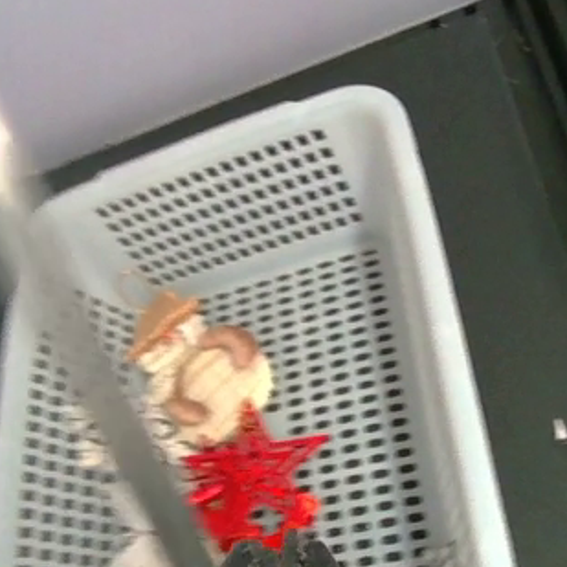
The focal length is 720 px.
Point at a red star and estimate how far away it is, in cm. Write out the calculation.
Position in the image: (250, 481)
Edges: (191, 473), (306, 491)
Apparent size = sqrt((306 - 191)^2 + (491 - 473)^2) = 116 px
Actual size ≈ 7.1 cm
Distance = focal length * actual size / apparent size = 720 * 7.1 / 116 = 44.1 cm
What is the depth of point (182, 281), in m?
0.528
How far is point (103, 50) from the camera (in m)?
0.634
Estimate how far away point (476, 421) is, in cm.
31.2
